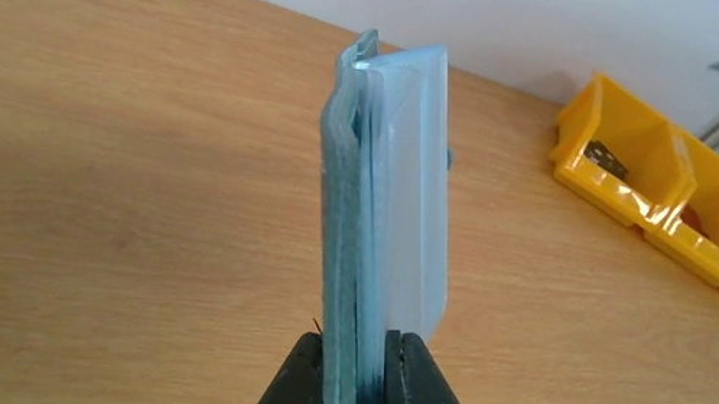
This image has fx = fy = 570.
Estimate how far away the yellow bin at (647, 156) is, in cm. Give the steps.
Physical span ≈ 17.3 cm
Edge pixels: (561, 113), (686, 199)
Span in the image = sqrt((686 - 561)^2 + (199 - 113)^2) = 152 px
Depth = focal length * physical span / span in the image = 570 * 17.3 / 152 = 64.9 cm
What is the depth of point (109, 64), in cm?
41.5
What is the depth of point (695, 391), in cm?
47.8
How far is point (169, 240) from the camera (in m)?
0.337
